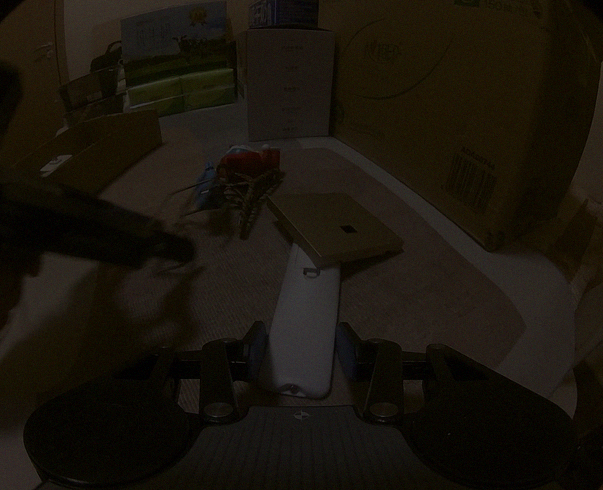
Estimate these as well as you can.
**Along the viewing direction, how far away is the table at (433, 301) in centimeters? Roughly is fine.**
19

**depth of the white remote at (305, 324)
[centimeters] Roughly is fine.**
14

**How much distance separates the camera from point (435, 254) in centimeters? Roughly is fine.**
23

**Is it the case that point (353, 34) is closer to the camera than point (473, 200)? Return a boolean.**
False

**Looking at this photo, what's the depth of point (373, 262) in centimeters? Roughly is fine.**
22

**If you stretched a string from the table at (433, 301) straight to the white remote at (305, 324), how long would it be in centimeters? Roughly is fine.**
10

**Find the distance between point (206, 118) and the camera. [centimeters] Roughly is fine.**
52

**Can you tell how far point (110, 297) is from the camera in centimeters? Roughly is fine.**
18

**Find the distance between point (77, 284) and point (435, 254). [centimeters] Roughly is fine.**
32

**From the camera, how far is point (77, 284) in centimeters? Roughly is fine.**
19

